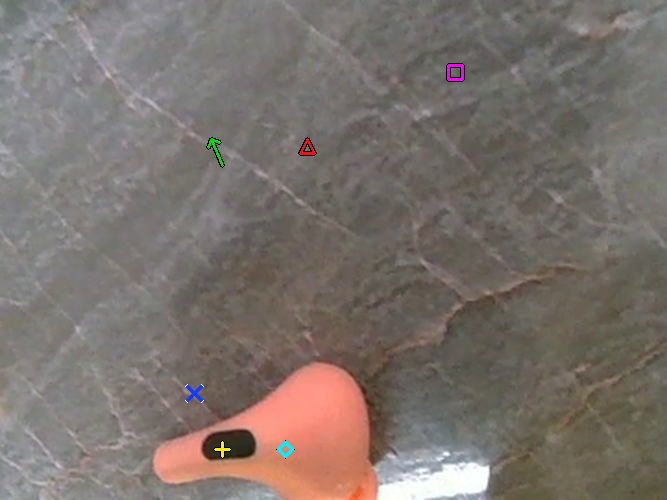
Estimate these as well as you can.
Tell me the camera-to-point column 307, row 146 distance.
Around 0.085 m
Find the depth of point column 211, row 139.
Around 0.087 m
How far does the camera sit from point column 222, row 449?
Around 0.091 m
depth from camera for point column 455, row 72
Around 0.080 m
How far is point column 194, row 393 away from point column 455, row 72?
Around 0.054 m
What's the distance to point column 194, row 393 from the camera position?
Around 0.098 m
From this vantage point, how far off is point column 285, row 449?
Around 0.087 m
